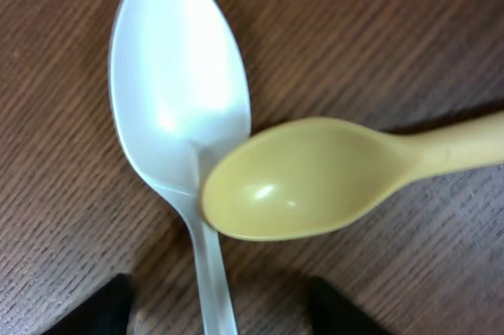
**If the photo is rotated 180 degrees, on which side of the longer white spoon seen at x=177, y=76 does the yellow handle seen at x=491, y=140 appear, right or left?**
left

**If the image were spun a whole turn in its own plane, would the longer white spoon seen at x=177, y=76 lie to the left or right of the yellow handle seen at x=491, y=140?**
left

